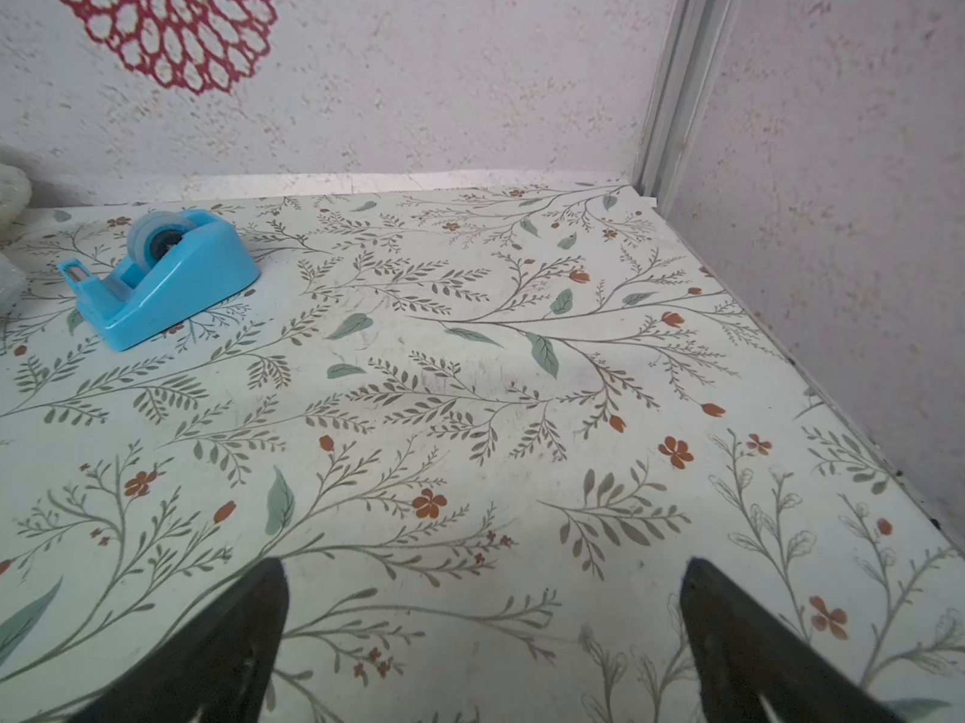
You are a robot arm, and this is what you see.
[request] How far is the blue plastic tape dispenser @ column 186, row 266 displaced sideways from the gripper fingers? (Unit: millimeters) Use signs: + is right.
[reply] -197
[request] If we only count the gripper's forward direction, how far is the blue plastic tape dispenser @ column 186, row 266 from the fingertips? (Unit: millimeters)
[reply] 194
